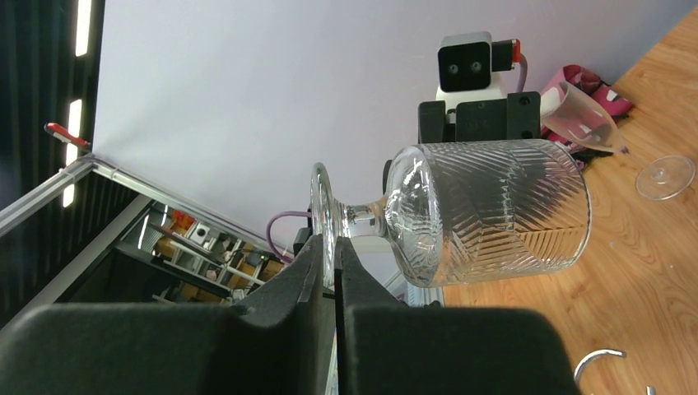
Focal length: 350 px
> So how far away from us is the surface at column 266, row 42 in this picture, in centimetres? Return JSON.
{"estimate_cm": 73.1}
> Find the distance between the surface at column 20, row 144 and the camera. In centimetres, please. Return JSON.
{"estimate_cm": 236.8}
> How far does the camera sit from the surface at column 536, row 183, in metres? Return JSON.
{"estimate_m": 0.145}
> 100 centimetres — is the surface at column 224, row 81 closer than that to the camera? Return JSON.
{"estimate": true}
